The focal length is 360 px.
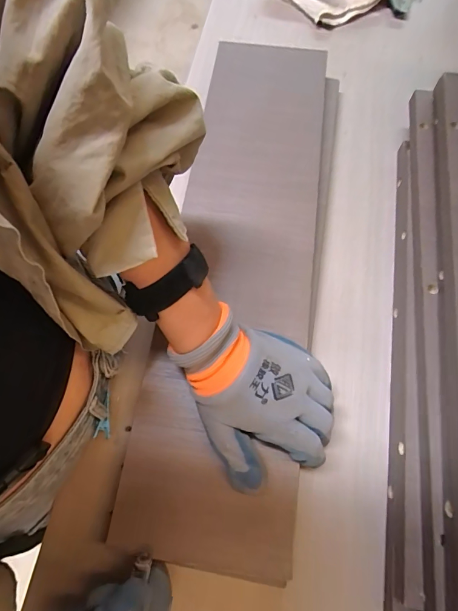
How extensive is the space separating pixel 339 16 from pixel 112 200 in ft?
1.89

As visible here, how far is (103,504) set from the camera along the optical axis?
0.33m

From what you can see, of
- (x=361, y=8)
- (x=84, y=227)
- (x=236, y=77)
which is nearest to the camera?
(x=84, y=227)

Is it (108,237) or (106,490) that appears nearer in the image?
(108,237)

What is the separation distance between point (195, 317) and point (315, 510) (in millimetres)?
215

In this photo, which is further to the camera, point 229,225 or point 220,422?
point 229,225

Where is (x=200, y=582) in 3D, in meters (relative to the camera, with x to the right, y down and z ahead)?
(-0.024, 0.231, 0.303)

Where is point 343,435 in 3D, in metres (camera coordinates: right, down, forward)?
(0.111, 0.126, 0.353)

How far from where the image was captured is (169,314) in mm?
270

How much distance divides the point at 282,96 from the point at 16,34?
403 mm

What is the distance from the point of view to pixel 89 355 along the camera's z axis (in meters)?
0.31

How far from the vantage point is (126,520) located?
299 mm

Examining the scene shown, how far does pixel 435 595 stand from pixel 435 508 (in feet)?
0.19

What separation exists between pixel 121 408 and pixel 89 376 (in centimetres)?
6.9

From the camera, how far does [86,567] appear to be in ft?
1.03

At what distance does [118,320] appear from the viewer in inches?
10.91

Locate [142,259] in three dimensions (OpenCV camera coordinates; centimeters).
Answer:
(-5.1, -2.7, 21.4)

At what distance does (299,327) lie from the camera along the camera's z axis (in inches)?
14.51

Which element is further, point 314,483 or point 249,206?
point 249,206

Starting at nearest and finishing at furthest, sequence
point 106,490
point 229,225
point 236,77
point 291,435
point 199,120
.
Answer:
1. point 199,120
2. point 291,435
3. point 106,490
4. point 229,225
5. point 236,77

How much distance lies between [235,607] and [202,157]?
0.45 m

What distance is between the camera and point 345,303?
416 mm

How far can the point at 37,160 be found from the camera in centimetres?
17.1
